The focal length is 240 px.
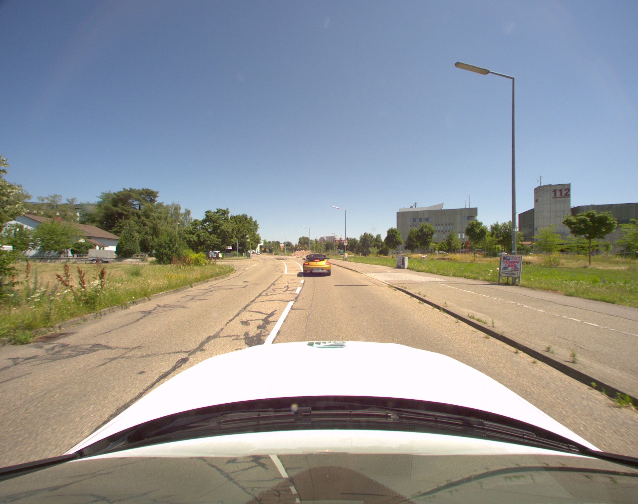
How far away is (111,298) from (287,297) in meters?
5.14

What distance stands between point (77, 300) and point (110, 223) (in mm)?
86386

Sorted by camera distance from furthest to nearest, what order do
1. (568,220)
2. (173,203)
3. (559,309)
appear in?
(173,203) → (568,220) → (559,309)

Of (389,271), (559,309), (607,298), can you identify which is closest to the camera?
(559,309)

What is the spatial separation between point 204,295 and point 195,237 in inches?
1490

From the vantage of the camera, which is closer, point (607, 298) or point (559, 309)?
point (559, 309)

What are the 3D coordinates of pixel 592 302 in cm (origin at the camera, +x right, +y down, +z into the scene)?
(710, 135, 629)

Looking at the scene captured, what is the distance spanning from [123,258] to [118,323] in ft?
142

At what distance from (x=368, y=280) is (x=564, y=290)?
731cm

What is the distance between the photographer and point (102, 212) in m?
64.7

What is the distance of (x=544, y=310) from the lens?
547cm

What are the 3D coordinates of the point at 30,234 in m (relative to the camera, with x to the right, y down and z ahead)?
(-44.40, -2.46, 36.15)

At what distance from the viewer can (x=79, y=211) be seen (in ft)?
224

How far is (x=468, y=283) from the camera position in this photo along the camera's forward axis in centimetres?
1038

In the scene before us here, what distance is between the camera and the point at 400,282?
11389mm

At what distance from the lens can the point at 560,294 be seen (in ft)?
24.4

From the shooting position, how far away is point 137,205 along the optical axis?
7150 centimetres

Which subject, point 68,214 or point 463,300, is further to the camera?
point 68,214

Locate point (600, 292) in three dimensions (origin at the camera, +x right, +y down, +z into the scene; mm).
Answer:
(8375, 1255, 7212)

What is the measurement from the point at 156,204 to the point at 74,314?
290ft

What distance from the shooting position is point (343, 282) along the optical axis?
11948 millimetres

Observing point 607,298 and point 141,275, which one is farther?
point 141,275

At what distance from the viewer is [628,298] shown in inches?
251
